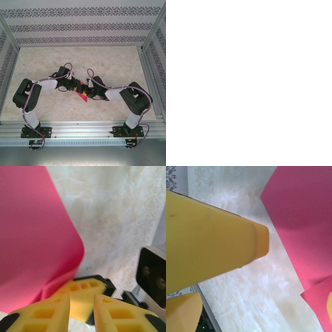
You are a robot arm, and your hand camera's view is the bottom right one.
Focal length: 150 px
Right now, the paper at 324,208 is 7.3 centimeters from the gripper tips.
